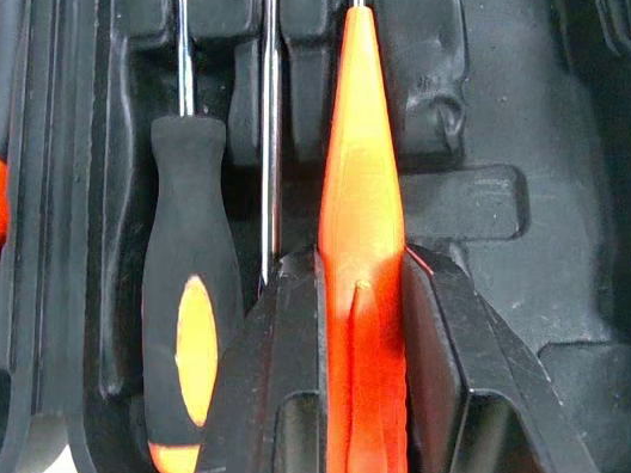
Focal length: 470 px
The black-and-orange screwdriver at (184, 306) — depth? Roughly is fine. roughly 10 centimetres
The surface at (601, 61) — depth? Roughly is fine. roughly 11 centimetres
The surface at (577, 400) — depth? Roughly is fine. roughly 10 centimetres
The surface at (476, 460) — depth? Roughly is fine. roughly 6 centimetres
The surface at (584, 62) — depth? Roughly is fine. roughly 11 centimetres
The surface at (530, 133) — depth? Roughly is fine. roughly 11 centimetres
